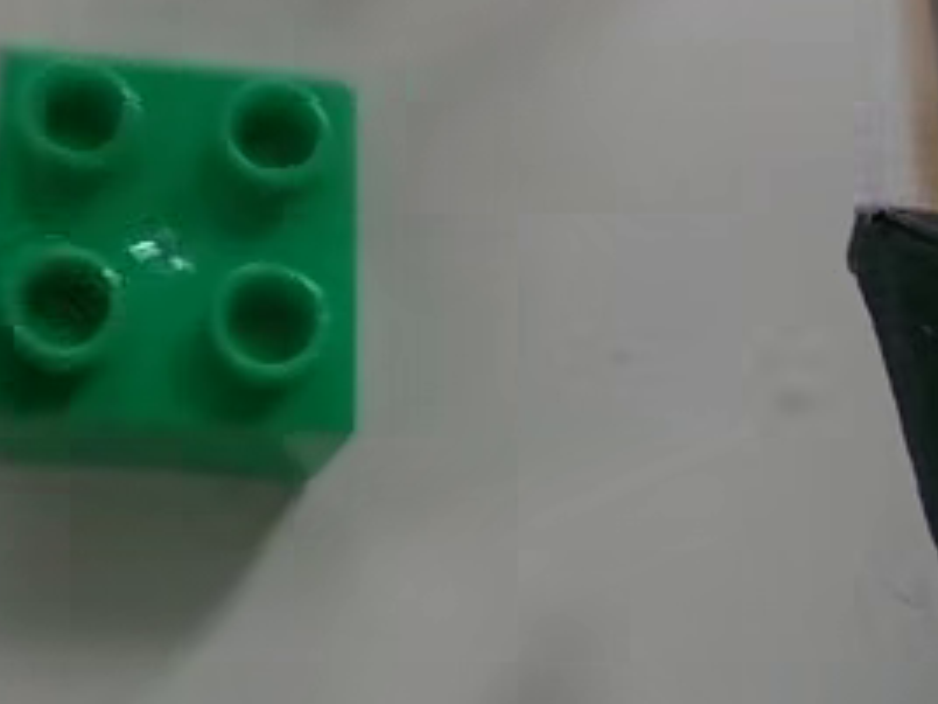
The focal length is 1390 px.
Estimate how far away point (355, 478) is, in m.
0.12
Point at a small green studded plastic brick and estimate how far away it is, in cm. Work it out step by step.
Pixel: (159, 313)
Opposite edges: (152, 467), (176, 65)
Size in the image = sqrt((176 - 152)**2 + (467 - 65)**2) = 403 px
Physical size ~ 3.4 cm
Depth = focal length * physical size / size in the image = 1390 * 3.4 / 403 = 11.7 cm
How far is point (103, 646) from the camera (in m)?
0.11
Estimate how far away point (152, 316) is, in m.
0.11
